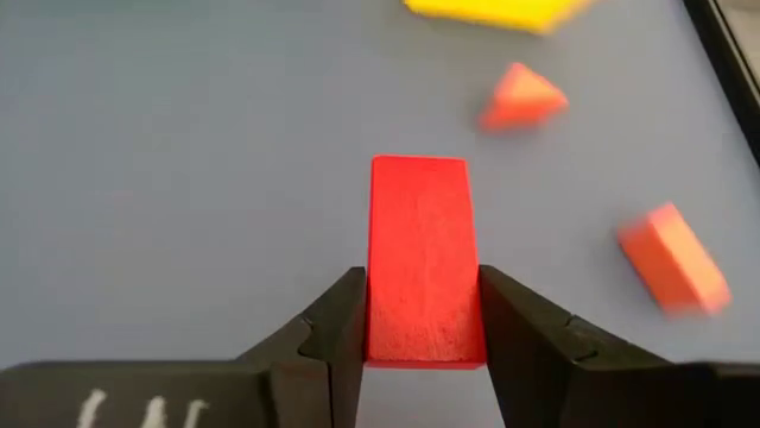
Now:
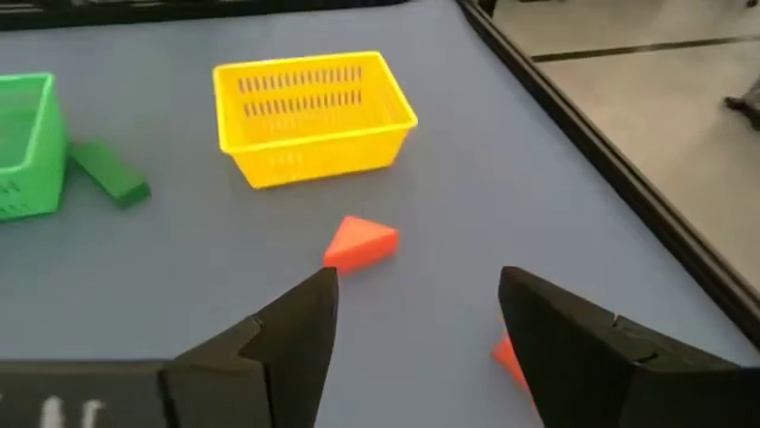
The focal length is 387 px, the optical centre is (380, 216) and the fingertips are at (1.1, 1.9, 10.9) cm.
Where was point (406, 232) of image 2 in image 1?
[571, 100]
